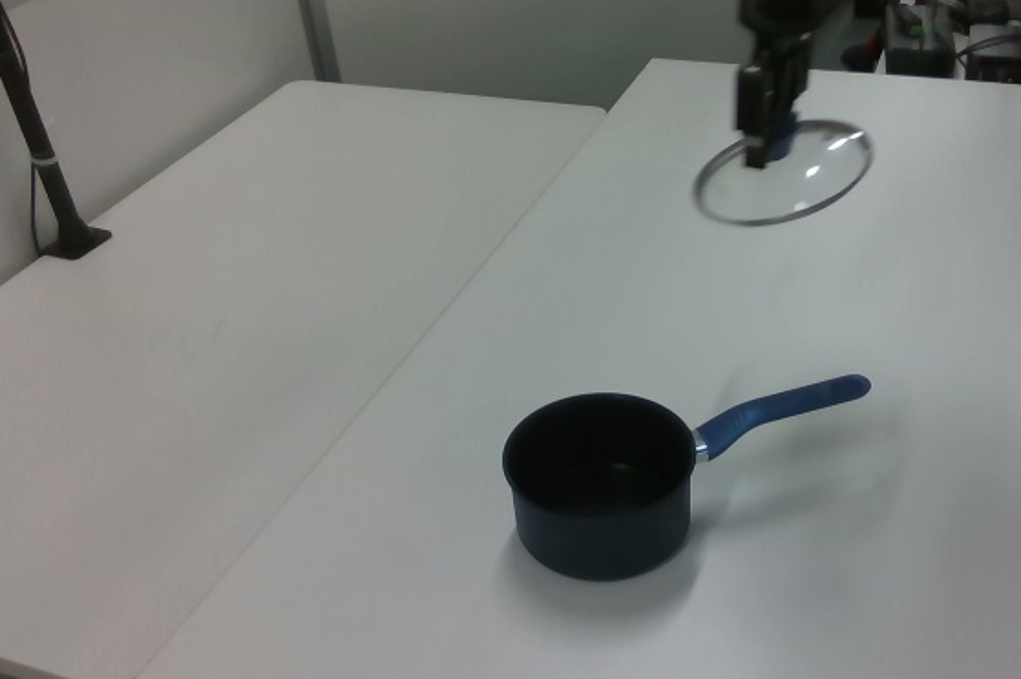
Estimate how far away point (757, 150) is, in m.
1.00
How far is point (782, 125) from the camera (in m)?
1.05
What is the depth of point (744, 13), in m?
0.95
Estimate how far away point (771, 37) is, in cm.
94.4
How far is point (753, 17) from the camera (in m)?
0.95
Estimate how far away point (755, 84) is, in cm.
94.1
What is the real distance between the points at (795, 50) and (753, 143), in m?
0.09
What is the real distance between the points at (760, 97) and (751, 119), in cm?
2.9
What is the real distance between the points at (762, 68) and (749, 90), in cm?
2.1
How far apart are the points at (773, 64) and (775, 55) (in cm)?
0.8
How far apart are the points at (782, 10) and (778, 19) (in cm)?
0.8
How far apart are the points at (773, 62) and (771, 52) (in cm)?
0.9
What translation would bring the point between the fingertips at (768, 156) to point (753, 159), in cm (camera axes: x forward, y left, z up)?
-3.5, 1.9, -1.0
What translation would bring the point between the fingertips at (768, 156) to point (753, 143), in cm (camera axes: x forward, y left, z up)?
-4.3, 2.0, 0.3
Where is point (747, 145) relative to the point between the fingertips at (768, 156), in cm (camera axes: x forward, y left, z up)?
-4.2, 2.5, 0.2
